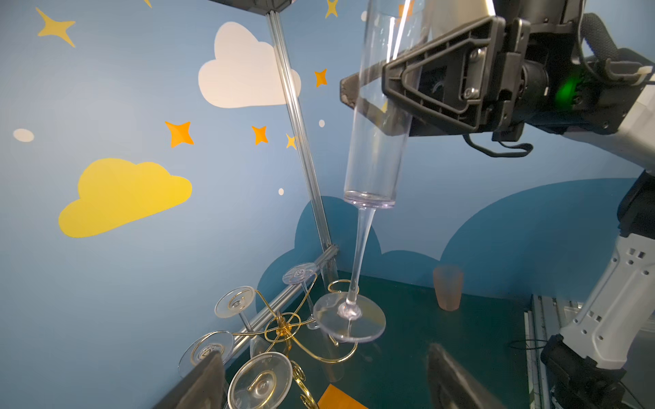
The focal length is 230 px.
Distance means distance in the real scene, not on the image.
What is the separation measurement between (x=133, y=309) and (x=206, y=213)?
255 millimetres

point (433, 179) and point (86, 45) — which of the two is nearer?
point (86, 45)

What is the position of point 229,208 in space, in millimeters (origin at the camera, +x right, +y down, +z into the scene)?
(-274, -40, 670)

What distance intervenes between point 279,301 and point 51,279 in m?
0.534

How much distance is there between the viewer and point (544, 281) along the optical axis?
64.5 cm

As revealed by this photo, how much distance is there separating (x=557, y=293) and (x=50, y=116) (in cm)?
120.7

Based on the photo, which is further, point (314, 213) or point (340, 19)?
point (314, 213)

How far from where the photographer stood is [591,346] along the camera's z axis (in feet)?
1.186

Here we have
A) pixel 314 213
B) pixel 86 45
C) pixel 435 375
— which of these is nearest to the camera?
pixel 435 375

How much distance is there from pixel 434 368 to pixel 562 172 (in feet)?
2.314

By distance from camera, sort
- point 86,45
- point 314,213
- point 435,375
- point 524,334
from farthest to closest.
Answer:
point 314,213 > point 524,334 > point 86,45 > point 435,375

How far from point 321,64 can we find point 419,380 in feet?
2.862

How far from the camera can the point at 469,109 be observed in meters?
0.162

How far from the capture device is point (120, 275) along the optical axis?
48.6 cm

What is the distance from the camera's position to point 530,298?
26.82 inches

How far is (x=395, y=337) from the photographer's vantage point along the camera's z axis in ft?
2.147

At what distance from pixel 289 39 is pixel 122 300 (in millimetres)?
826

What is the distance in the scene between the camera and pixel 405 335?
65.3 cm

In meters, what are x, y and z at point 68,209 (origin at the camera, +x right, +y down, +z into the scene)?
(-0.468, -0.024, 0.422)

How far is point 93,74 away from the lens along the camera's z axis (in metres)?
0.436

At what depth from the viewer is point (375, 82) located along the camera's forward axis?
0.518ft

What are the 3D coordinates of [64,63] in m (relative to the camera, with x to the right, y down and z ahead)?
(-0.456, -0.265, 0.406)

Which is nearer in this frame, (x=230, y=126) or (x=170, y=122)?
(x=170, y=122)
